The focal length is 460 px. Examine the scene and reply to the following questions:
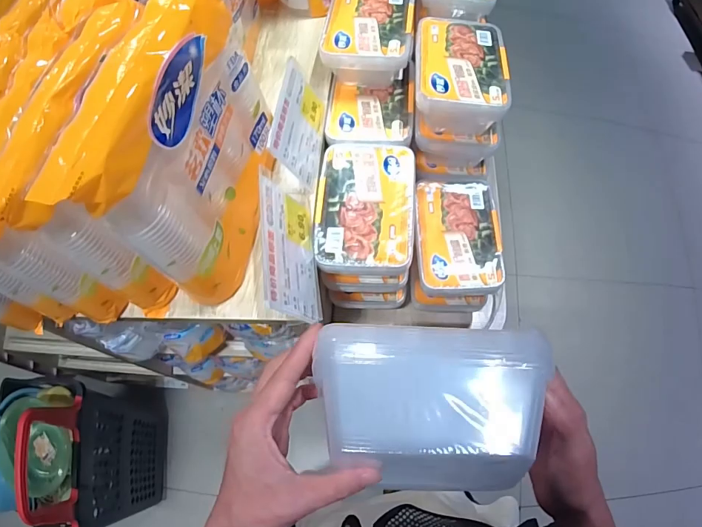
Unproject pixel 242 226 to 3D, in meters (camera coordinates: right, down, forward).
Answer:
(-0.121, -0.043, 0.501)

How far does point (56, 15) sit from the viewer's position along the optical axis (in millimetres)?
388

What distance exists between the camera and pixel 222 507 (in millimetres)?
279

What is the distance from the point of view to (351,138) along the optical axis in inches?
23.06

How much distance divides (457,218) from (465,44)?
24.3 centimetres

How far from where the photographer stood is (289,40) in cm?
67.6

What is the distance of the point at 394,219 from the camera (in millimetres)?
541

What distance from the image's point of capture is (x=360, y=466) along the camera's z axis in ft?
0.952

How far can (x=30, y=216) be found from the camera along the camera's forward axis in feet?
1.012

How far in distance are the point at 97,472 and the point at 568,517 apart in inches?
39.36

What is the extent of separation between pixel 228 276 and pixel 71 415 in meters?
0.610

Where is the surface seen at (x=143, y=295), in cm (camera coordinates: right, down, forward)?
(-23.7, 3.0, 48.1)

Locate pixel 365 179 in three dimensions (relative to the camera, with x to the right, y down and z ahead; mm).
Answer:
(17, -104, 559)

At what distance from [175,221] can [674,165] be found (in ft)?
7.451

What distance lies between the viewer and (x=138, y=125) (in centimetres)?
31.7

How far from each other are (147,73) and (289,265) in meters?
0.237

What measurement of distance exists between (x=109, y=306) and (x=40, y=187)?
0.235m

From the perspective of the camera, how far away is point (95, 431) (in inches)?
35.14
